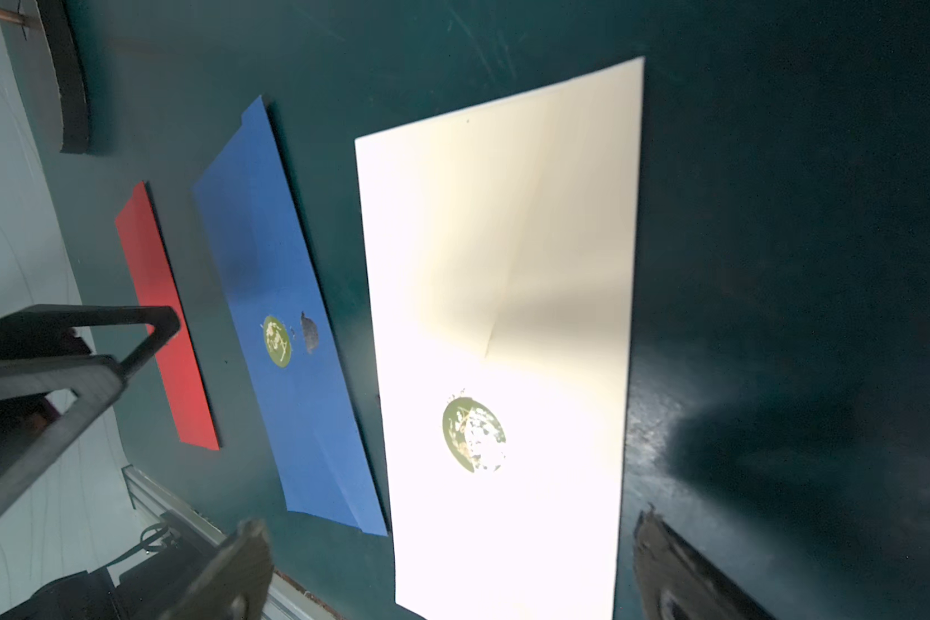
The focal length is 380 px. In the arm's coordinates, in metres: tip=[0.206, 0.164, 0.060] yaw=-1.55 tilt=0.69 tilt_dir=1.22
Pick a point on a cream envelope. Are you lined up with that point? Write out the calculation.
Cream envelope: at (503, 261)
Spot straight below the gripper: (535, 452)
Offset right in the image ~ -0.015 m
Offset up in the image ~ 0.062 m
Image right, in the arm's axes = (cos(yaw), sin(yaw)) = (cos(-1.55), sin(-1.55)) = (0.021, -1.000)
Image up, in the arm's axes = (-sin(yaw), cos(yaw)) = (1.000, 0.021)
Move = offset right * image right + offset up * image up = -0.015 * (0.021, -1.000) + 0.062 * (1.000, 0.021) = (0.062, 0.016) m
New position = tip + move = (0.206, 0.164) + (0.062, 0.016) = (0.268, 0.180) m
Length of the move = sqrt(0.062**2 + 0.016**2) = 0.064 m
Lined up (within 0.02 m)? 0.064 >= 0.02, so no
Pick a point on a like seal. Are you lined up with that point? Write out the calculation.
Like seal: at (473, 434)
Spot straight below the gripper: (535, 452)
Offset right in the image ~ -0.026 m
Offset up in the image ~ -0.002 m
Image right, in the arm's axes = (cos(yaw), sin(yaw)) = (cos(-1.55), sin(-1.55)) = (0.021, -1.000)
Image up, in the arm's axes = (-sin(yaw), cos(yaw)) = (1.000, 0.021)
Move = offset right * image right + offset up * image up = -0.026 * (0.021, -1.000) + (-0.002) * (1.000, 0.021) = (-0.003, 0.026) m
New position = tip + move = (0.206, 0.164) + (-0.003, 0.026) = (0.203, 0.190) m
Length of the move = sqrt((-0.003)**2 + 0.026**2) = 0.026 m
Lined up (within 0.02 m)? 0.026 >= 0.02, so no
